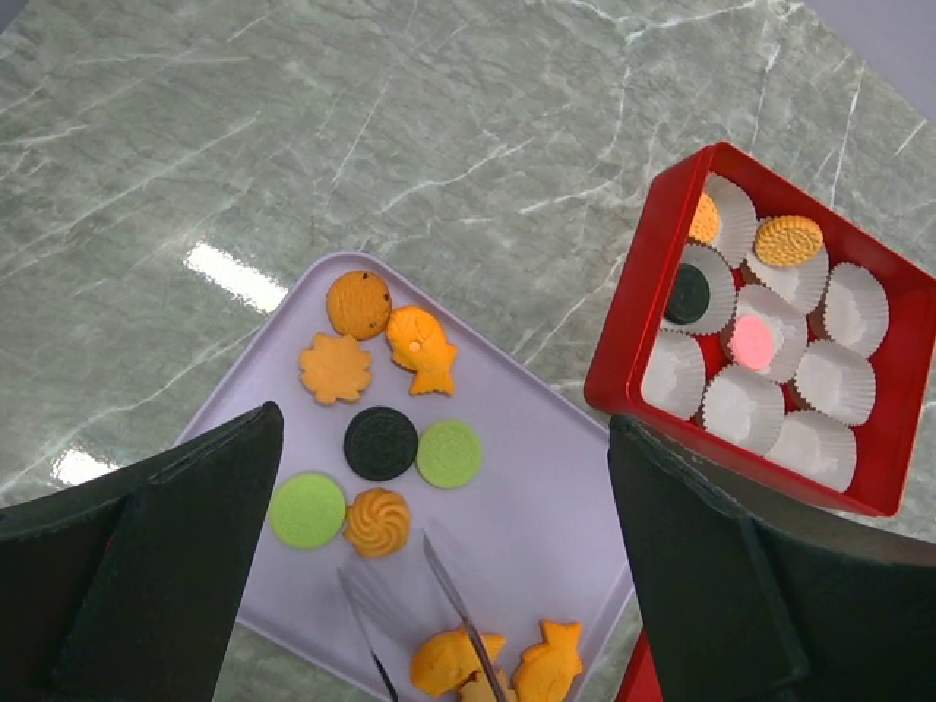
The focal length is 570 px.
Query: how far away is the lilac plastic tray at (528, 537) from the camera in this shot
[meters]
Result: Around 0.390 m.
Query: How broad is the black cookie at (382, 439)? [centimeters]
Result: 4.5 cm or so.
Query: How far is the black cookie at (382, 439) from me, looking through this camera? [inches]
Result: Depth: 13.8 in.
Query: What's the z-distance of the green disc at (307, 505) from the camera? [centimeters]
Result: Estimated at 33.9 cm.
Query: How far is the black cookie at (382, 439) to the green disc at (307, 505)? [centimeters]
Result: Straight line: 5.8 cm.
